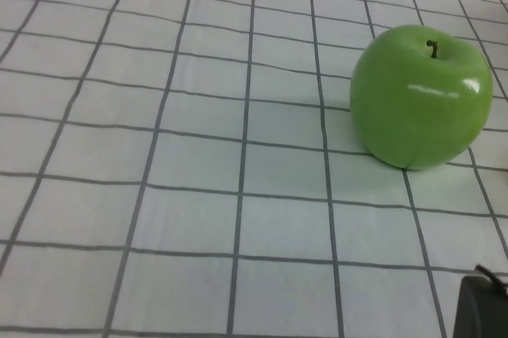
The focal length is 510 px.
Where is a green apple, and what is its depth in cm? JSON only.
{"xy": [421, 85], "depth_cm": 25.4}
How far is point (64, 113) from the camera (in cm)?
27.1
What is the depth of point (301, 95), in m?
0.326
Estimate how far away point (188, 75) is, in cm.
31.5
